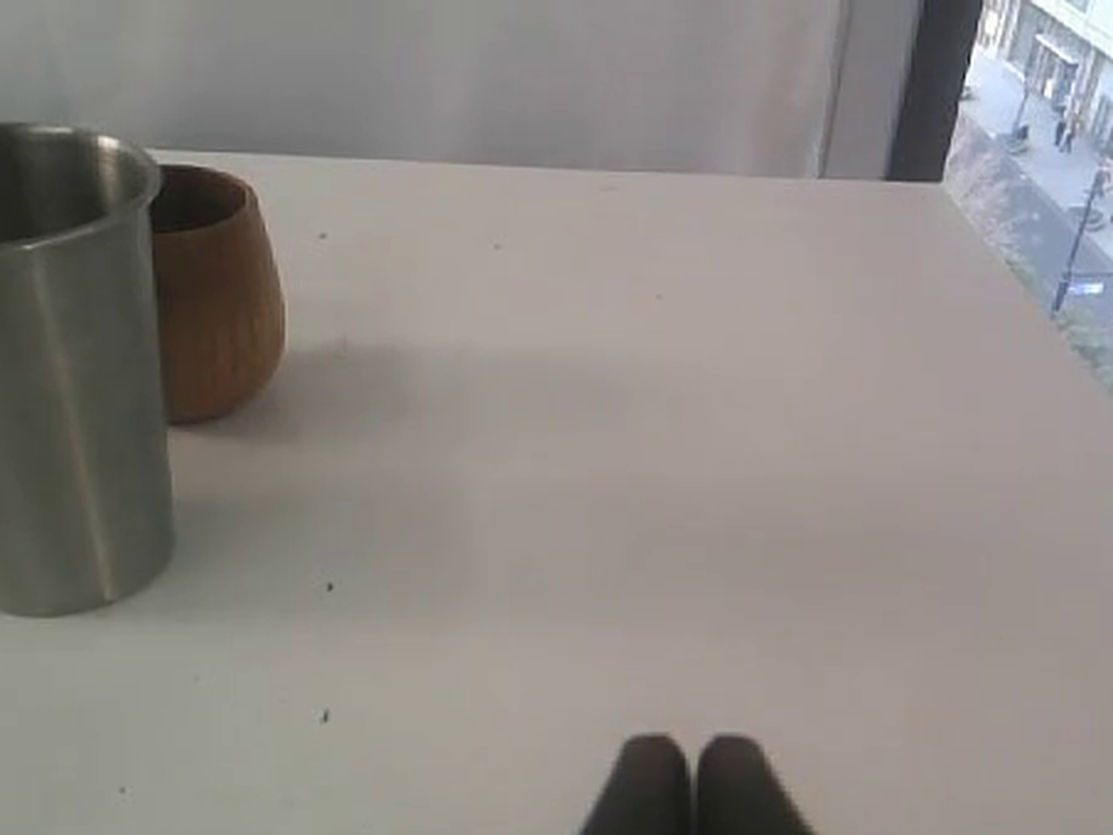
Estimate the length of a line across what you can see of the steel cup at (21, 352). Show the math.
Actual span: about 15.0 cm
Edge pixels: (12, 126), (33, 614)
Span in the image = sqrt((33 - 12)^2 + (614 - 126)^2) = 488 px
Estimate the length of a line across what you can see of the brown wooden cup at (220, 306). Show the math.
Actual span: about 9.3 cm
Edge pixels: (209, 171), (229, 411)
Span in the image = sqrt((229 - 209)^2 + (411 - 171)^2) = 241 px
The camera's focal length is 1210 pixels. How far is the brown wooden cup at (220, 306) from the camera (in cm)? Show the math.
Depth = focal length * actual span / span in the image = 1210 * 9.3 / 241 = 46.7 cm
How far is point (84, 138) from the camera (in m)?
0.371
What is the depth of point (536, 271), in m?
0.651
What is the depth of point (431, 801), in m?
0.343
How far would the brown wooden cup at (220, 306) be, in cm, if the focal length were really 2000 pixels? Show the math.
Depth = focal length * actual span / span in the image = 2000 * 9.3 / 241 = 77.2 cm
